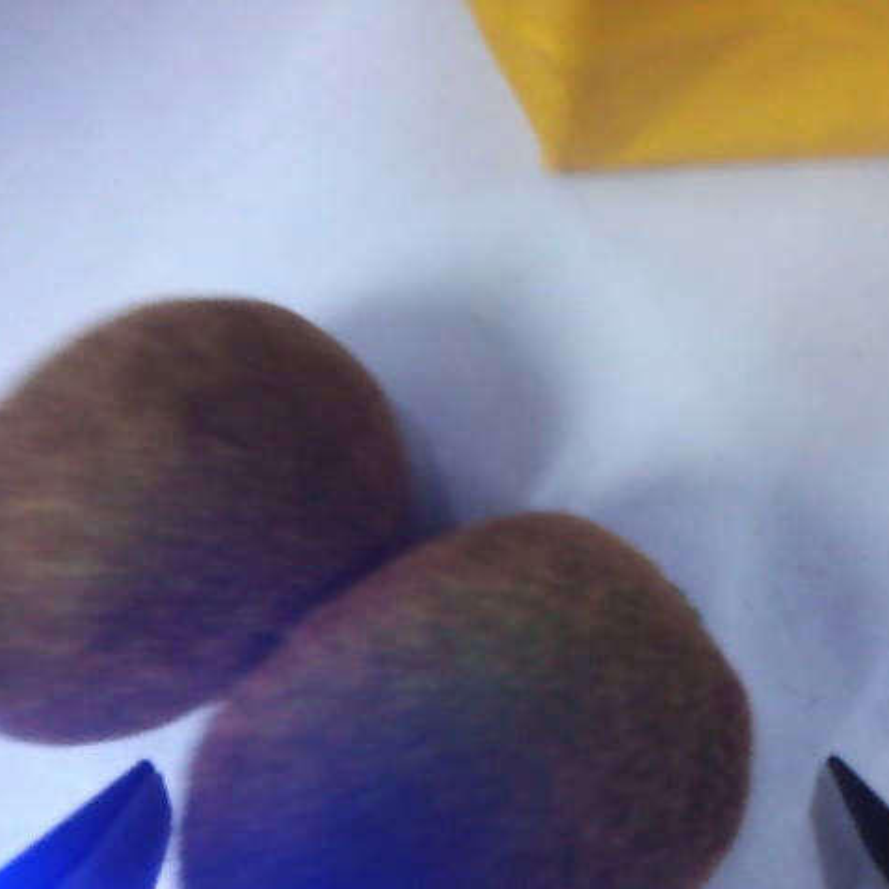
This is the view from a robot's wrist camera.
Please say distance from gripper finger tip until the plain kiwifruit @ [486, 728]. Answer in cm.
I estimate 0.9 centimetres.
